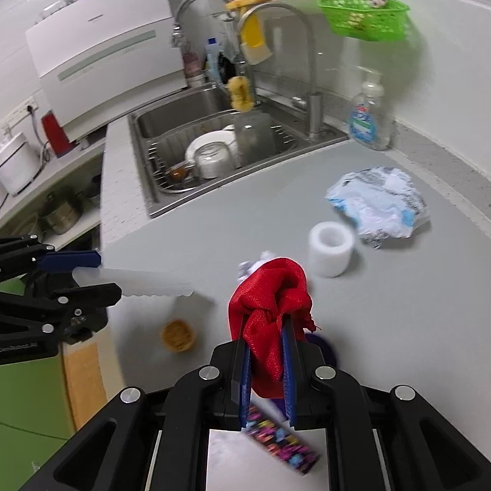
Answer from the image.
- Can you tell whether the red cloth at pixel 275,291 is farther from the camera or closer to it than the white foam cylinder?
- Closer.
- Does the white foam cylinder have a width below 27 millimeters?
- No.
